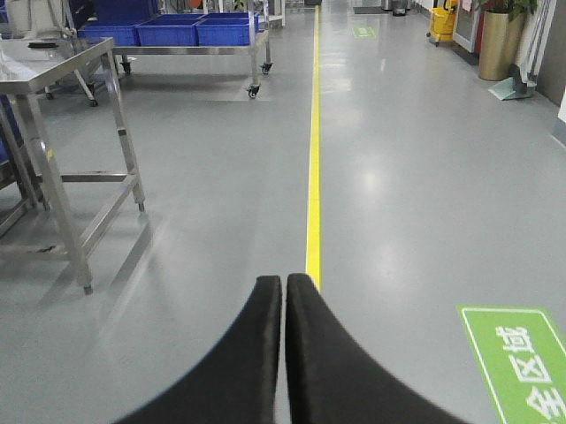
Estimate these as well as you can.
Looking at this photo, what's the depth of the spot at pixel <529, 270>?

163 cm

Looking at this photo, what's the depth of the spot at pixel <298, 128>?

293 cm

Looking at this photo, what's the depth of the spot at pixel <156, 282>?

162 cm

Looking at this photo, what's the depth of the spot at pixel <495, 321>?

141 cm

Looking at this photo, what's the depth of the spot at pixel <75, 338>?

140 cm

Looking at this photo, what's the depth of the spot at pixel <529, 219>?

192 cm

